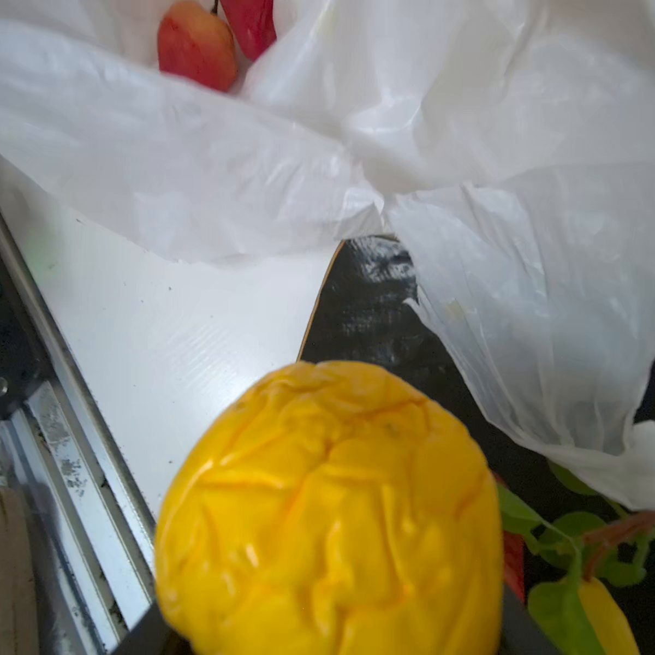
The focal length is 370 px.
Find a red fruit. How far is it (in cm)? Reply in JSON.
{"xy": [259, 23], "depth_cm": 24.7}
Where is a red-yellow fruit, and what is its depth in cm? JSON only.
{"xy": [194, 39], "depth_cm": 25.4}
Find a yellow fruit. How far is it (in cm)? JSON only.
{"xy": [608, 621], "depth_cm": 12.7}
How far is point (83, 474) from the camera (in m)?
0.257
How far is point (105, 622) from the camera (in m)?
0.232
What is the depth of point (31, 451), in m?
0.273
